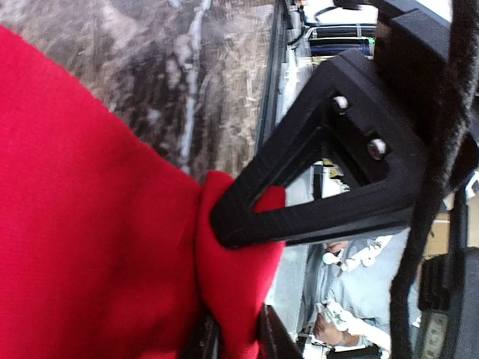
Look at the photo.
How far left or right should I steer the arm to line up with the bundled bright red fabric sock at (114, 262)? left 3.2cm
